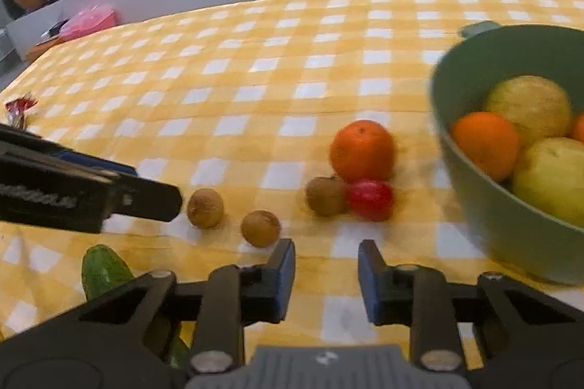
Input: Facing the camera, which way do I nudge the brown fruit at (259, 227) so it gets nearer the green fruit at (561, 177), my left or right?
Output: Left
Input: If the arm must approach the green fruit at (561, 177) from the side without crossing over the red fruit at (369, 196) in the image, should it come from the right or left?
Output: Right
